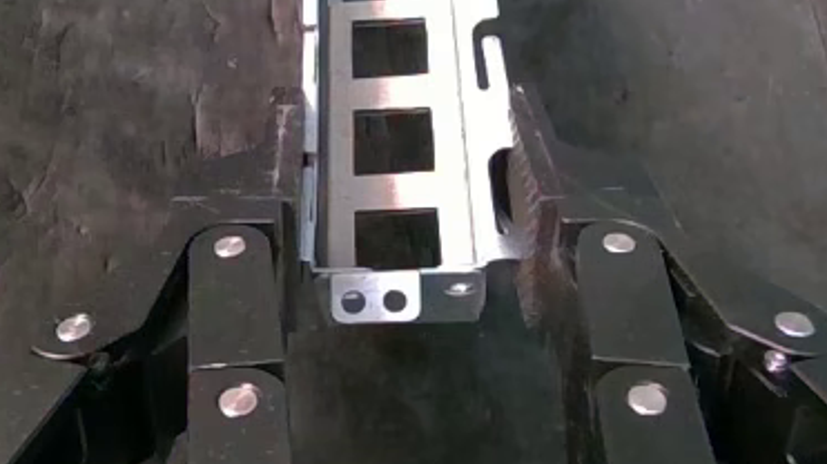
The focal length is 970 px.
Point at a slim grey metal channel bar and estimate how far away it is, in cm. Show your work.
Pixel: (406, 88)
Opposite edges: (302, 12), (495, 12)
Apparent size = 495 − 302 = 193 px
Actual size ≈ 3.4 cm
Depth = focal length × actual size ÷ apparent size = 970 × 3.4 ÷ 193 = 17.1 cm
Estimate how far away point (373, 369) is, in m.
0.178
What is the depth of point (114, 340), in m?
0.105
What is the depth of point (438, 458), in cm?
17.7
